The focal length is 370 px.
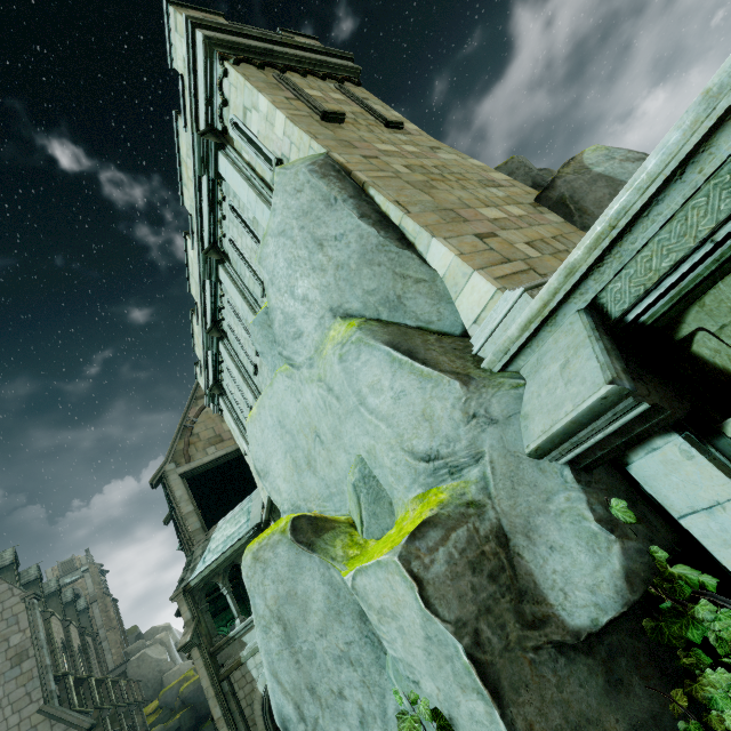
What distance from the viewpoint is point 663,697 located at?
257 cm

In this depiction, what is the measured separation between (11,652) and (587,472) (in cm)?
2533

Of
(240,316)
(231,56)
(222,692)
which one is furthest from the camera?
(222,692)

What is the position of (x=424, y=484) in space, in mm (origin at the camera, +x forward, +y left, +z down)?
(3309, -532, 1080)

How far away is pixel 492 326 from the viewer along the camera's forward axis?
349cm

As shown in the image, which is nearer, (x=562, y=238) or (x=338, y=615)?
(x=338, y=615)

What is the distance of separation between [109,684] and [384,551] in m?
46.9

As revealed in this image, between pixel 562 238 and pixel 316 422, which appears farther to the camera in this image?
pixel 562 238

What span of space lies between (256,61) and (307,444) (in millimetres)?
8304

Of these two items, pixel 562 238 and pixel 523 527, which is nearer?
pixel 523 527

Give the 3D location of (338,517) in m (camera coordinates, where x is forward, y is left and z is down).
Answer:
(4.03, 0.30, 1.68)

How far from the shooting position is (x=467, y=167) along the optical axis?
7.05 m

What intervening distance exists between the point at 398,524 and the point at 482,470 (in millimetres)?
964

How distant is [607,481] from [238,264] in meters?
9.71

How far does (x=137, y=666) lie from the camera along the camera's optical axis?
48.2m

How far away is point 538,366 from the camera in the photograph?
9.94 ft

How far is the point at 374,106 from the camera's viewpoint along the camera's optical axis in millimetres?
8453

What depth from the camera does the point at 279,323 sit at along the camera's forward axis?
17.7 ft

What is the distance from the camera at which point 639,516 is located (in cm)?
274

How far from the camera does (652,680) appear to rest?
8.55ft

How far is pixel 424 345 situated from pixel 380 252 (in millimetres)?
1460

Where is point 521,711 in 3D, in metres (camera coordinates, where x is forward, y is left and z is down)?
(2.36, -1.01, 2.23)

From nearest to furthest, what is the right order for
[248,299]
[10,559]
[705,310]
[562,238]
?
[705,310] → [562,238] → [248,299] → [10,559]
